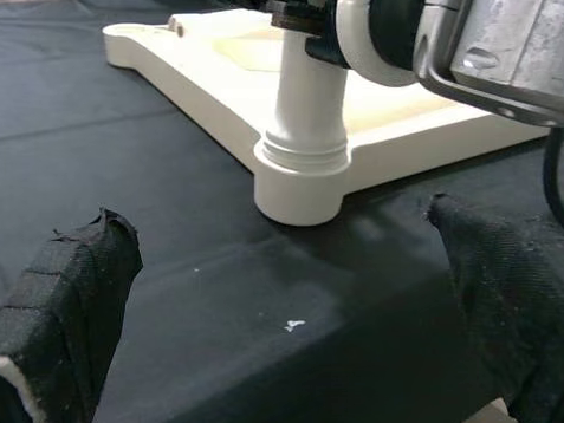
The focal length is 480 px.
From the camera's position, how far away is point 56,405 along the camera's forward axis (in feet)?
0.22

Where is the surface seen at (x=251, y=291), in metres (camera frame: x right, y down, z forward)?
(-0.015, 0.039, 0.234)

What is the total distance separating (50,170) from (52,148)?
3.4cm

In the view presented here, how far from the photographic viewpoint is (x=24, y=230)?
25.6 centimetres

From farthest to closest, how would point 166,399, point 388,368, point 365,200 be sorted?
point 365,200
point 388,368
point 166,399

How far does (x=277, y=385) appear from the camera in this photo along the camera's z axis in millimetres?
193

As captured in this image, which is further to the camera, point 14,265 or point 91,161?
point 91,161

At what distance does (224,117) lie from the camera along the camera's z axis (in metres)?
0.34

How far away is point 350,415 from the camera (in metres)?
0.21

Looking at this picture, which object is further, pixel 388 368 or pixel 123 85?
pixel 123 85

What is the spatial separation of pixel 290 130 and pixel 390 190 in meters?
0.10

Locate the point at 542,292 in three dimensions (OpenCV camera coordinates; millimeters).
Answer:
(39, 12, 74)

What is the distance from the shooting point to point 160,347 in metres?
0.20

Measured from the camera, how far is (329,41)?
0.21 meters

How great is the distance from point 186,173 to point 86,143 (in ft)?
0.29

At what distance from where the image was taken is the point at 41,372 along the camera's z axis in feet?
0.21

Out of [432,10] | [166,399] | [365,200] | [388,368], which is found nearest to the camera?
[432,10]

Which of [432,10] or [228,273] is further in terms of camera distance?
[228,273]

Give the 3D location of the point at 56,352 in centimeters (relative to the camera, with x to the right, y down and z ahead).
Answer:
(-3.2, 2.0, 6.7)

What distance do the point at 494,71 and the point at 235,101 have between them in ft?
0.75

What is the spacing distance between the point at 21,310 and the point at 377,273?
204 mm

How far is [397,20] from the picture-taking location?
170 millimetres
